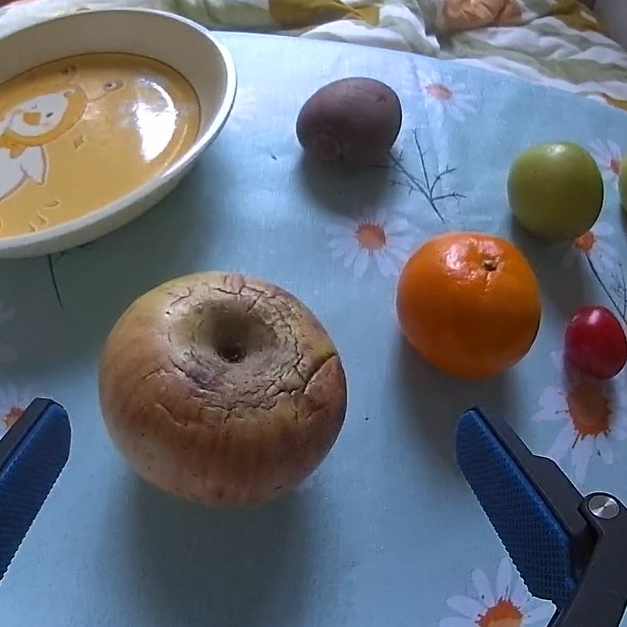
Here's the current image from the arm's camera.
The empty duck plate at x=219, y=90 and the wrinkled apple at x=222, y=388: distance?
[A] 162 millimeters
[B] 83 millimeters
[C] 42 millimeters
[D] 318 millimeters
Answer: [A] 162 millimeters
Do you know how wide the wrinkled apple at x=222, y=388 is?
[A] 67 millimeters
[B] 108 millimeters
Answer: [A] 67 millimeters
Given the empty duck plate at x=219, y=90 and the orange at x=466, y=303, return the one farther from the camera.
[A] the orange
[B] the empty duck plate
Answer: [B] the empty duck plate
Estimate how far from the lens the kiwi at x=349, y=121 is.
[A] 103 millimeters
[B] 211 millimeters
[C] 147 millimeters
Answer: [B] 211 millimeters
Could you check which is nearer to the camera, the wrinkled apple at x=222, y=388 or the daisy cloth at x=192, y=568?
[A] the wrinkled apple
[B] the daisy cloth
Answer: [A] the wrinkled apple
